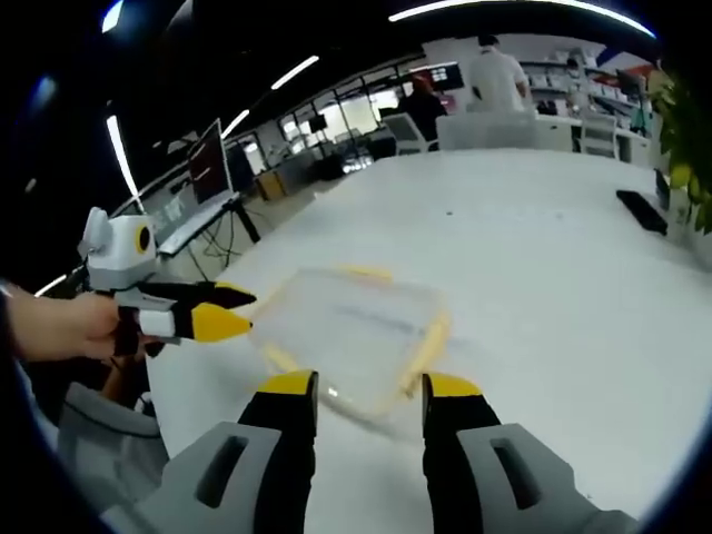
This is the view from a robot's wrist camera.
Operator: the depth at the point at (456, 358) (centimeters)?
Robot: Roughly 19.3 cm from the viewpoint.
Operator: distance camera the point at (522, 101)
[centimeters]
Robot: 146.6 cm, roughly.
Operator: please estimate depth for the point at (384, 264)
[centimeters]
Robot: The point at (384, 264) sits about 34.6 cm away.
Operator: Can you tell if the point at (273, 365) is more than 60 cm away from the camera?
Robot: no
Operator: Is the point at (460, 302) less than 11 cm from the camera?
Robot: no
